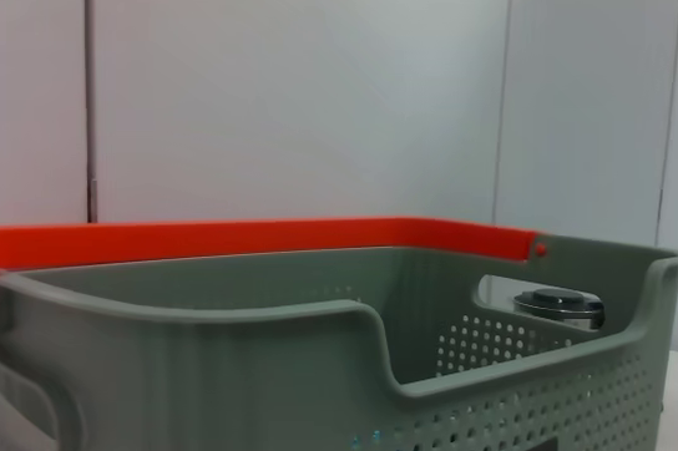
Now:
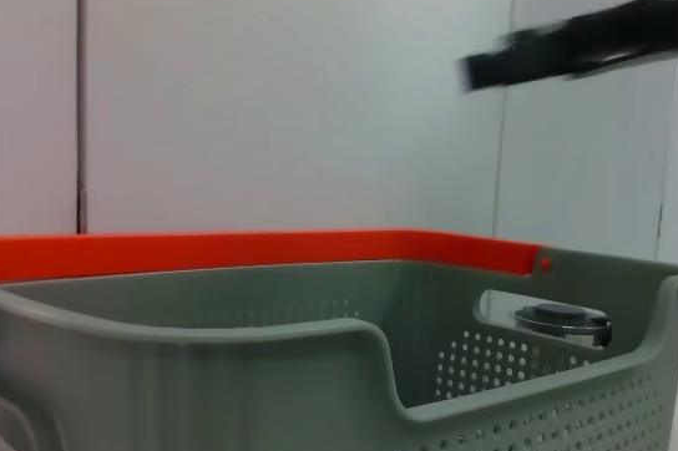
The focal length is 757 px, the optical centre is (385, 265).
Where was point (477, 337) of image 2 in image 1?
[476, 320]
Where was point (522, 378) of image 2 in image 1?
[518, 359]
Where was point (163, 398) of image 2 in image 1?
[173, 374]
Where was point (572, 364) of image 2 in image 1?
[566, 345]
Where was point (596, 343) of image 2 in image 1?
[593, 326]
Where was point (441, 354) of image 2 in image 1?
[442, 338]
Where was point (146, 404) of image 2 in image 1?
[157, 380]
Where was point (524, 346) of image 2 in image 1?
[521, 330]
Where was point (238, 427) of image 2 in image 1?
[243, 401]
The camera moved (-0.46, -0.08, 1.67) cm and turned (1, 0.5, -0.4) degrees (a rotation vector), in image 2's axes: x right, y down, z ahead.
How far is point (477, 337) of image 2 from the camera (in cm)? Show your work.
Same point in image 1: (476, 320)
Lens distortion: small
Corrected for the turn = (476, 320) rotated by (-1, -0.5, 0.4) degrees = (469, 334)
Disparity in x = 469 - 477 = -8 px, too small to triangulate
Depth ≈ 57.3 cm
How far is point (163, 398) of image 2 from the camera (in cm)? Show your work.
Same point in image 1: (173, 374)
Lens distortion: small
Corrected for the turn = (173, 374) rotated by (-1, -0.5, 0.4) degrees = (164, 386)
Disparity in y = 386 - 398 = -12 px
Pixels from centre = 386 - 265 = 121 px
Depth = (focal length × move down - pixels from centre × move ahead) / disparity = (757 × (-0.08) - 121 × 1.67) / (-12) = (-60.56 - 202.07) / (-12) = -262.63 / (-12) = 21.9 cm
